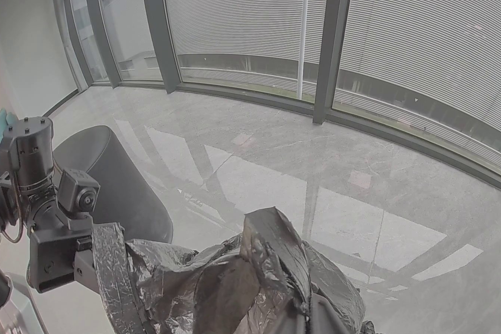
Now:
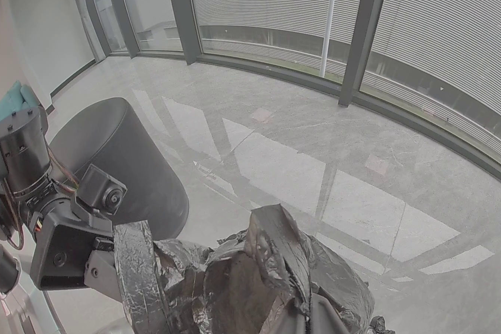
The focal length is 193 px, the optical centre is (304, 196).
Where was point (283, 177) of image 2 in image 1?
[262, 195]
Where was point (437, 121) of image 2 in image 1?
[408, 129]
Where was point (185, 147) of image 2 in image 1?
[168, 173]
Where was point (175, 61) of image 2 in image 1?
[156, 90]
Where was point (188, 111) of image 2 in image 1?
[170, 139]
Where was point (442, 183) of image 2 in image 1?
[419, 187]
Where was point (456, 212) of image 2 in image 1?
[436, 213]
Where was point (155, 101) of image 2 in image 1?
[138, 130]
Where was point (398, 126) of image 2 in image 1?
[372, 138]
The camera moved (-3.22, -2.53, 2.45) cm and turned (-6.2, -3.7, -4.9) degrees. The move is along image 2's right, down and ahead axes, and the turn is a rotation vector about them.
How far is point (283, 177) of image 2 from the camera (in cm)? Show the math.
In image 1: (262, 195)
Lens distortion: small
Corrected for the turn = (262, 195) rotated by (6.2, 3.7, 4.9) degrees = (276, 171)
Shift in x = 276 - 283 = -7 px, too small to triangulate
Estimated depth ≈ 81.1 cm
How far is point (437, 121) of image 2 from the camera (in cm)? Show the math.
In image 1: (408, 129)
Lens distortion: too large to triangulate
Estimated depth ≈ 97.2 cm
